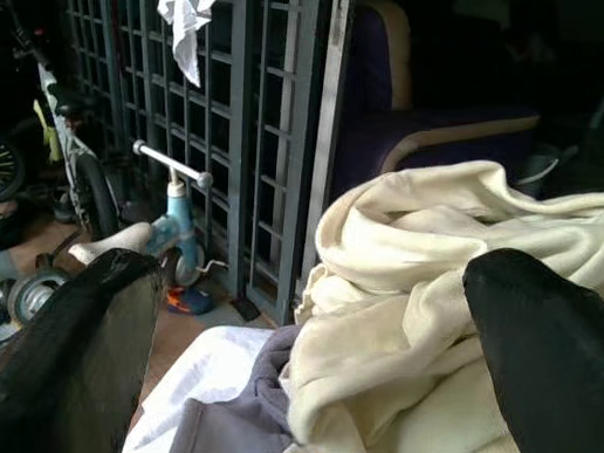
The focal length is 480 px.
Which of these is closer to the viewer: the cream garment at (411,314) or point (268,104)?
The cream garment at (411,314)
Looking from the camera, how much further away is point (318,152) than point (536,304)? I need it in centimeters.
113.6 cm
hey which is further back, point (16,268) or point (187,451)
Point (16,268)
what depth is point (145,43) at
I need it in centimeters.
150.7 cm
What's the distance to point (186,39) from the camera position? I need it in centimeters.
125.0 cm
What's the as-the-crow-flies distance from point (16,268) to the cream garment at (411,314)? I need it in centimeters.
159.5 cm
